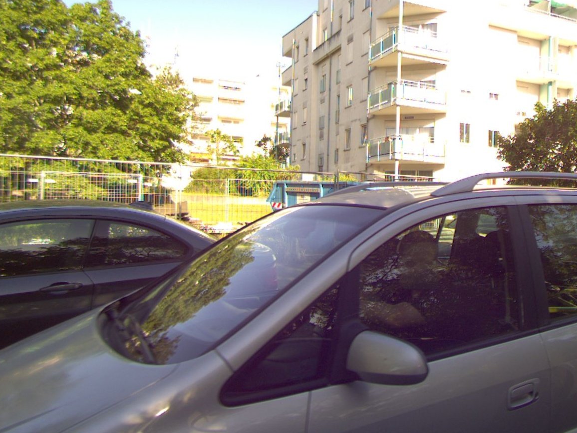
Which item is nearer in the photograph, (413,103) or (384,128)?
(413,103)

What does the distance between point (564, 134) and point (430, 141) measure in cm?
1032

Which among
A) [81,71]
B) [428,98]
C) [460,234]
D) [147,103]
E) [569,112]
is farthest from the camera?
[428,98]

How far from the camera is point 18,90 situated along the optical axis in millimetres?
21410

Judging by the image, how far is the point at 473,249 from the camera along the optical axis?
2.37 m

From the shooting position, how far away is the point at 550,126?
626 inches

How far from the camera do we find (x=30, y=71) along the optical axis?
23626 mm

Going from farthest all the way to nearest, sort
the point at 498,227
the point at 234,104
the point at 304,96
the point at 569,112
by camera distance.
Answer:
the point at 234,104
the point at 304,96
the point at 569,112
the point at 498,227

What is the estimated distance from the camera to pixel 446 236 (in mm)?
1910

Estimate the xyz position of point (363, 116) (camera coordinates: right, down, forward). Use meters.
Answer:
(4.62, -5.88, 29.56)

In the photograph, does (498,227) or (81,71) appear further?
(81,71)

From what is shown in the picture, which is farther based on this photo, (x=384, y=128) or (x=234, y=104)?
(x=234, y=104)

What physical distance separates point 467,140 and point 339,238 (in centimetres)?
2719

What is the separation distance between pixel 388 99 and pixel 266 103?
55.6m

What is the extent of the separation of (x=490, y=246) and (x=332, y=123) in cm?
3383

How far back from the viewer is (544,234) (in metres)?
2.31

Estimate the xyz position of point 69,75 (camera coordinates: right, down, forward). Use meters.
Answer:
(-9.18, -5.80, 22.13)

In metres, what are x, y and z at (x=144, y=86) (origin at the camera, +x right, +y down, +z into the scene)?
(-6.61, -5.86, 23.88)

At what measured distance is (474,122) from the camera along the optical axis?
27.3m

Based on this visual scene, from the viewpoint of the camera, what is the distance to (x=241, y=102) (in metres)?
78.5

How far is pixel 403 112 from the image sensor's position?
90.8 feet

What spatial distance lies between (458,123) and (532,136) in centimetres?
1309

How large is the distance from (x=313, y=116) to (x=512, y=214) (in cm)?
3771
